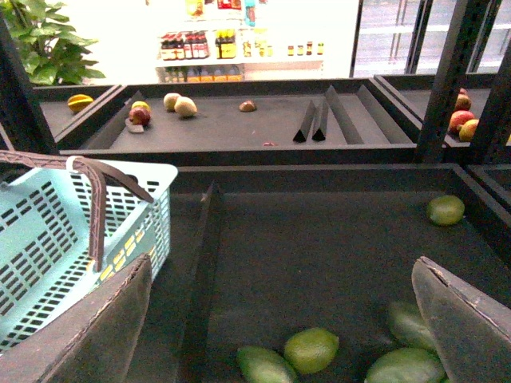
Q: To get to the lemon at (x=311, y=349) in this view, which way must the basket at (x=73, y=227) slide, left or right?
A: right
Q: Is the lemon less wide than 6.4 inches? (yes/no)
A: yes
Q: The lemon is the goal; which way does the basket at (x=73, y=227) move relative to the camera: farther or closer?
A: closer
Q: Is the basket at (x=73, y=227) down or up from the lemon, going by the image?
A: up
